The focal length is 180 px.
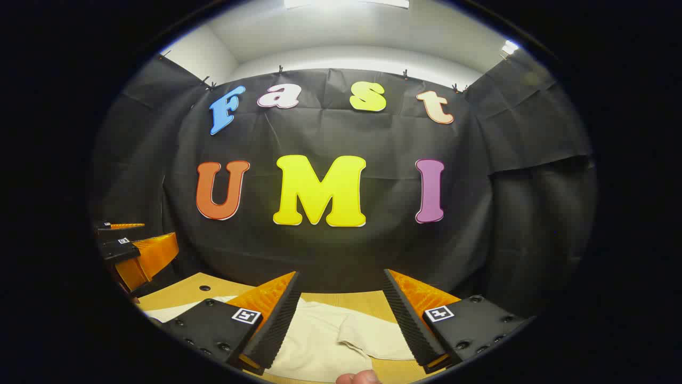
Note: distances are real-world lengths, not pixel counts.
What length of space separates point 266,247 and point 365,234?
395 millimetres

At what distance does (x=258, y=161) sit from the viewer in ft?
2.10

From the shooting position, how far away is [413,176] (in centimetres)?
66.8

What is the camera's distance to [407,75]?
81.9 cm

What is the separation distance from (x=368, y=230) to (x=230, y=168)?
0.65 meters

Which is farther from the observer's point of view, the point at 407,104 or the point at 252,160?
the point at 407,104

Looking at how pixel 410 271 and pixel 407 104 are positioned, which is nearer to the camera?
pixel 410 271

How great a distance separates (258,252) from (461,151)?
1.09 metres

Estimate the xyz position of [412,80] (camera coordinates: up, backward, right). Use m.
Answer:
(0.851, -0.792, 0.454)

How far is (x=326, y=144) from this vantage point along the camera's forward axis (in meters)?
0.67

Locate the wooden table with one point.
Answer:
(186, 290)

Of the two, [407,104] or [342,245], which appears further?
[407,104]

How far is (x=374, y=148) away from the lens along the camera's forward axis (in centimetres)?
68.7

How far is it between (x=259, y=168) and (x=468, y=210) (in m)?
0.97

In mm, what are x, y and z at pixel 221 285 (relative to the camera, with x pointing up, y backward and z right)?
(-441, -512, -527)

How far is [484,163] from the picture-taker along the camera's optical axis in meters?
0.70

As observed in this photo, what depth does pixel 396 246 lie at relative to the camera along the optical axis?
636 mm

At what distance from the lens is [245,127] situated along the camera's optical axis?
646mm
